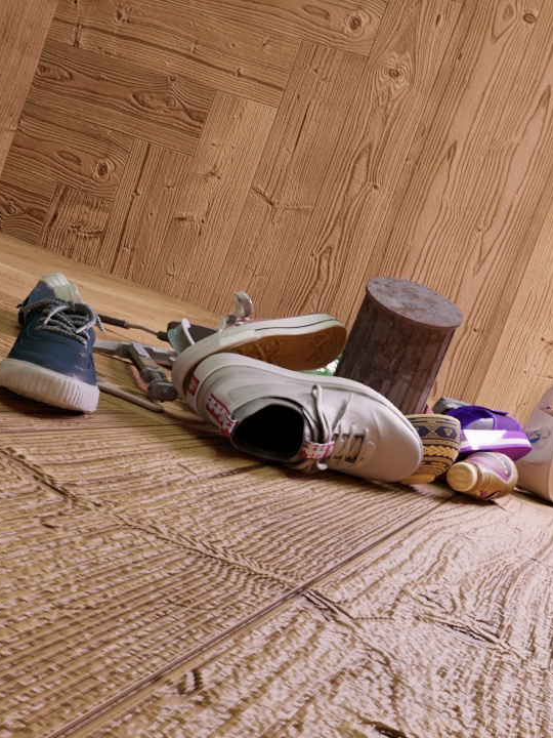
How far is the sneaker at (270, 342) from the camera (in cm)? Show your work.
Edge pixels: (173, 364), (347, 332)
Real size parallel to the image plane ≈ 19.5 cm
Size in the image = √((347 - 173)² + (364 - 332)²) = 177 px
Focal length ≈ 940 px
Depth = focal length × real size / size in the image = 940 × 19.5 / 177 = 103.6 cm
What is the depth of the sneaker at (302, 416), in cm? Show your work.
Edge pixels: (181, 392), (422, 449)
Real size parallel to the image plane ≈ 24.6 cm
Size in the image = √((422 - 181)² + (449 - 392)²) = 248 px
Depth = focal length × real size / size in the image = 940 × 24.6 / 248 = 93.2 cm
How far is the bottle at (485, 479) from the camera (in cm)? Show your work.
Edge pixels: (445, 476), (517, 476)
Real size parallel to the image plane ≈ 8.8 cm
Size in the image = 517 - 445 = 72 px
Depth = focal length × real size / size in the image = 940 × 8.8 / 72 = 114.9 cm
